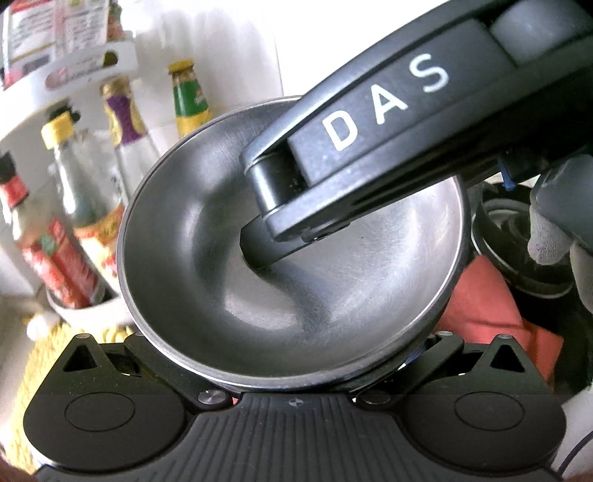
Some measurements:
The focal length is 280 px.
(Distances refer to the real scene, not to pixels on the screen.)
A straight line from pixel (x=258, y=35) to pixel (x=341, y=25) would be 0.137 m long.
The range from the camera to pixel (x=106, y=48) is 0.218 m.
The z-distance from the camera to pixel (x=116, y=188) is 0.282 m.
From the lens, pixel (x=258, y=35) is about 0.350 m away.
